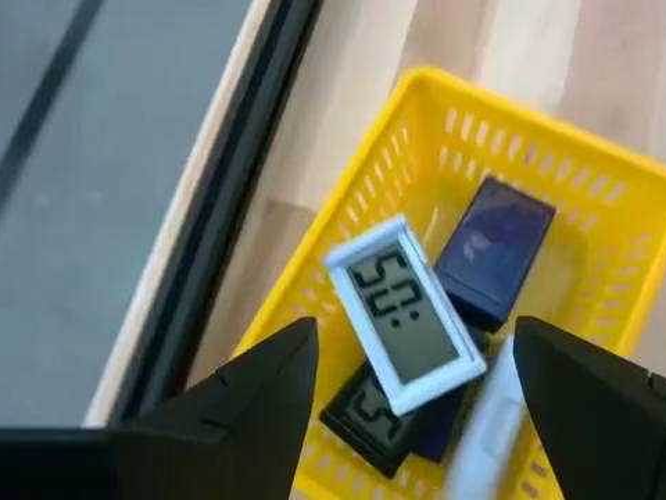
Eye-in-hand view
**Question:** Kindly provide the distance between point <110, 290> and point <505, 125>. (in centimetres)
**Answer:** 120.9 centimetres

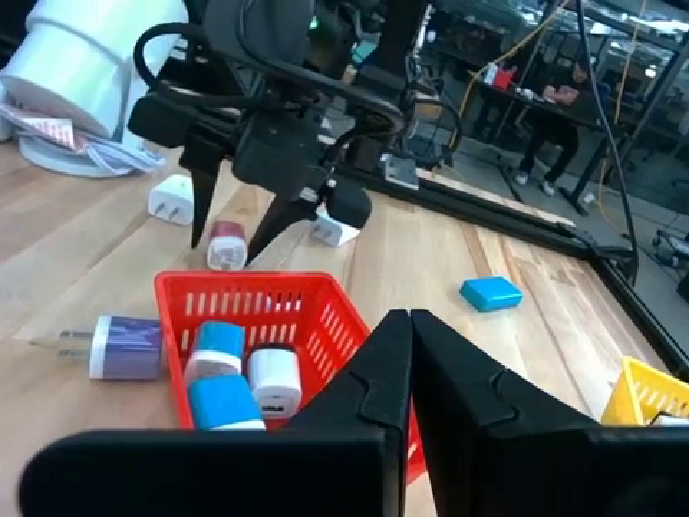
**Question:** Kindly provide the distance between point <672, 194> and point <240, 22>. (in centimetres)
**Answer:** 472.4 centimetres

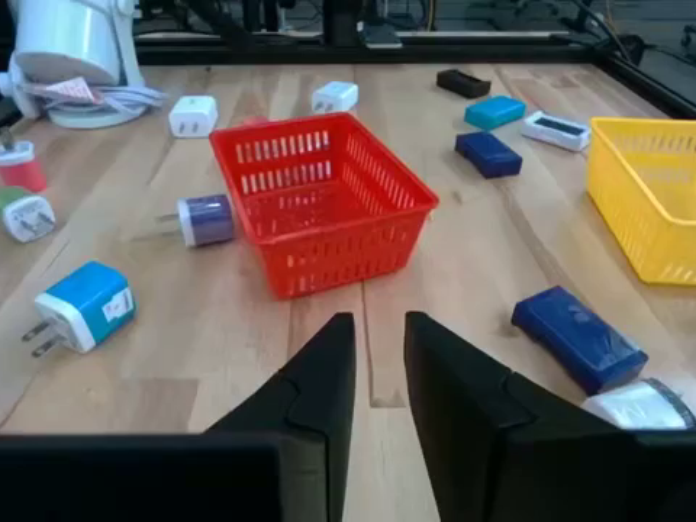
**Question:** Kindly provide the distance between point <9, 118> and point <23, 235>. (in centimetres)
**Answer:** 27.0 centimetres

